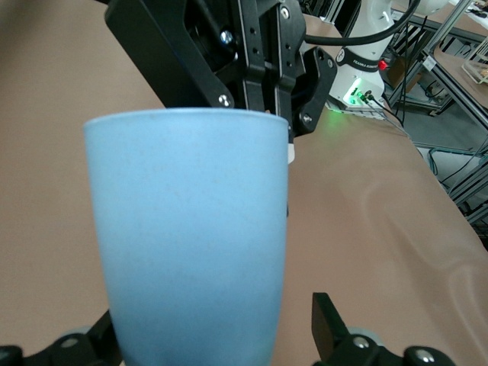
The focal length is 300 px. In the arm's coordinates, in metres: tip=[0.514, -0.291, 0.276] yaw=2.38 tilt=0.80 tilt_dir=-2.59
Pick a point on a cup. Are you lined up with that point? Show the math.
Cup: at (188, 182)
Going straight down, the gripper lands at: (227, 298)
Error right in the image ~ -0.030 m
Error up in the image ~ 0.004 m
Image right, in the arm's axes = (cos(yaw), sin(yaw)) = (cos(2.38), sin(2.38)) = (-0.724, 0.690)
Image up, in the arm's axes = (-sin(yaw), cos(yaw)) = (-0.690, -0.724)
Move = error right * image right + error up * image up = -0.030 * (-0.724, 0.690) + 0.004 * (-0.690, -0.724) = (0.019, -0.024) m
Goal = tip + move = (0.514, -0.291) + (0.019, -0.024) = (0.533, -0.315) m
Distance to move = sqrt(0.019**2 + (-0.024)**2) = 0.031 m
Lined up (within 0.02 m)? 0.031 >= 0.02, so no
